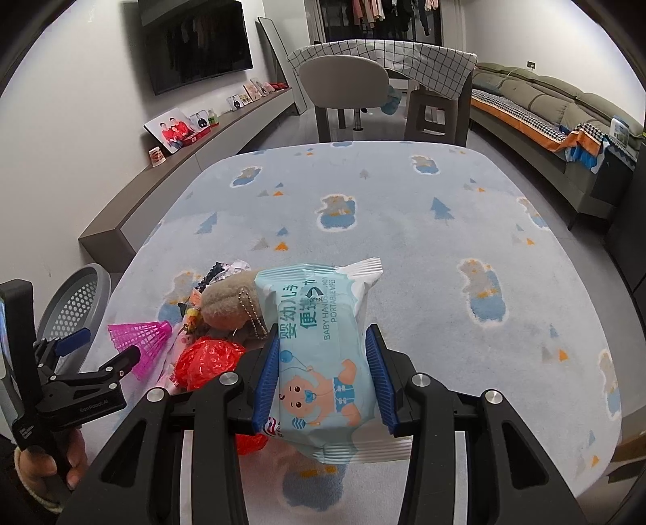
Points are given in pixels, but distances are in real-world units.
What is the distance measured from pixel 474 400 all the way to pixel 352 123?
256.3 centimetres

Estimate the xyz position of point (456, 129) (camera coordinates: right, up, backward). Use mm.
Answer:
(743, 822, -1078)

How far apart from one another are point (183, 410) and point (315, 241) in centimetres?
25.6

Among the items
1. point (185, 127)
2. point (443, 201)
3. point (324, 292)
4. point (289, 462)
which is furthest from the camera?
point (185, 127)

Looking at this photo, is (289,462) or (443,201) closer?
(289,462)

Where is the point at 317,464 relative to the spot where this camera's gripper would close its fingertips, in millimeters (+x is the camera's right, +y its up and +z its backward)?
(-6, -103, -16)

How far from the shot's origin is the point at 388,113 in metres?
0.993

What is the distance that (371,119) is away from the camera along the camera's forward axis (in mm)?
2263

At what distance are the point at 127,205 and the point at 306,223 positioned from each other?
0.757m

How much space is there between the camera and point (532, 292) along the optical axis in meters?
0.212

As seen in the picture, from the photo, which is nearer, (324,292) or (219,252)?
(324,292)

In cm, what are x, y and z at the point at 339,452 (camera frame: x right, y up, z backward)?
(0.7, -7.7, -8.8)

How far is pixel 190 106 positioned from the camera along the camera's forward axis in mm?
1153

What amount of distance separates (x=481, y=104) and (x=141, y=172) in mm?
2520

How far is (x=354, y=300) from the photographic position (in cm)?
12.3

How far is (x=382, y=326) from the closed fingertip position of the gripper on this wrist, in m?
0.103

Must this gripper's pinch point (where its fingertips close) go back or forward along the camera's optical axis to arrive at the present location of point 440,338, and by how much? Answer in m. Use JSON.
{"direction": "forward", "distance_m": 0.071}

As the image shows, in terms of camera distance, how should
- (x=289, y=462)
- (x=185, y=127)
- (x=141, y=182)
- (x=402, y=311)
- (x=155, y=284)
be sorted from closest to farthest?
(x=289, y=462) < (x=402, y=311) < (x=155, y=284) < (x=141, y=182) < (x=185, y=127)

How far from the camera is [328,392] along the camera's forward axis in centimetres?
9.5

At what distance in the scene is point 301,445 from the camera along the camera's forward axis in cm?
9.2

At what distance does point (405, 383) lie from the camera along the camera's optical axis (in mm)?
76

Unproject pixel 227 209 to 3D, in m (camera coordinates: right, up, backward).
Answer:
(-0.160, 0.109, -0.380)

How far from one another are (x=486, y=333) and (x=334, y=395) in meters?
0.180

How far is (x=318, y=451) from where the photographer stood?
0.089 meters

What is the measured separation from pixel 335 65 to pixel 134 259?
865 millimetres

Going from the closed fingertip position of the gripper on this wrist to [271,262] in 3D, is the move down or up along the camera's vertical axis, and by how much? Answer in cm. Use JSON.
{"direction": "up", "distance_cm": 5.2}
